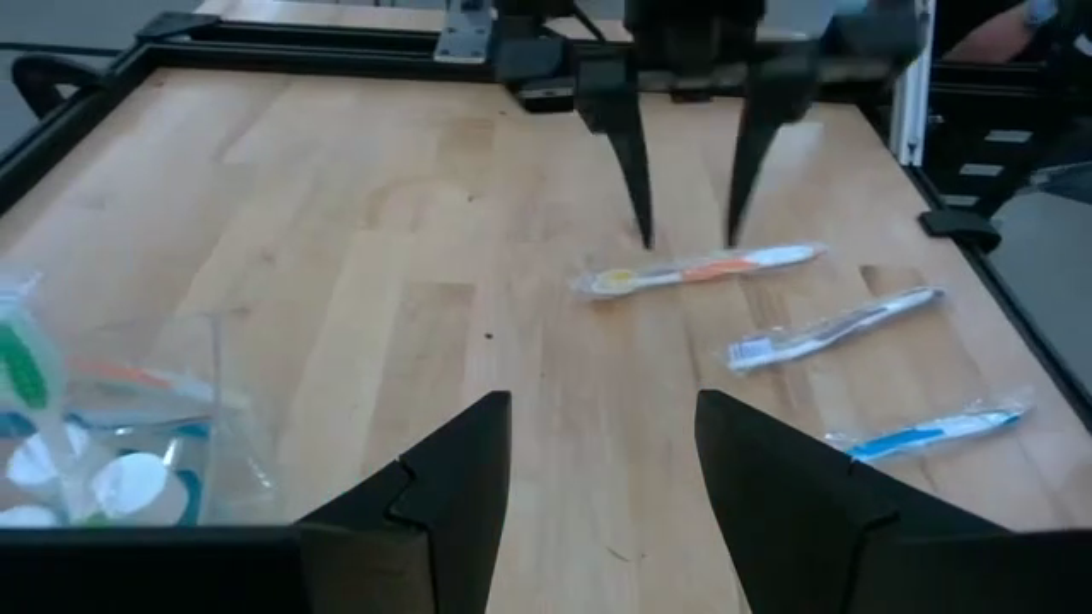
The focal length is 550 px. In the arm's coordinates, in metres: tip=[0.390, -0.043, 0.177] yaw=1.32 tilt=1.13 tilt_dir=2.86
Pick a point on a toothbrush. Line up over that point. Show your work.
Toothbrush: at (778, 347)
Going straight down, the gripper lands: below the picture
Error right in the picture ≈ 0.144 m
Error up in the picture ≈ 0.164 m
Picture right, in the arm's axes = (cos(yaw), sin(yaw)) = (cos(1.32), sin(1.32)) = (0.248, 0.969)
Picture up, in the arm's axes = (-sin(yaw), cos(yaw)) = (-0.969, 0.248)
Move = error right * picture right + error up * picture up = 0.144 * (0.248, 0.969) + 0.164 * (-0.969, 0.248) = (-0.123, 0.180) m
Goal = tip + move = (0.390, -0.043) + (-0.123, 0.180) = (0.267, 0.137) m
Length of the move = sqrt((-0.123)^2 + 0.180^2) = 0.218 m
Already lined up (within 0.02 m)? 0.218 >= 0.02, so no
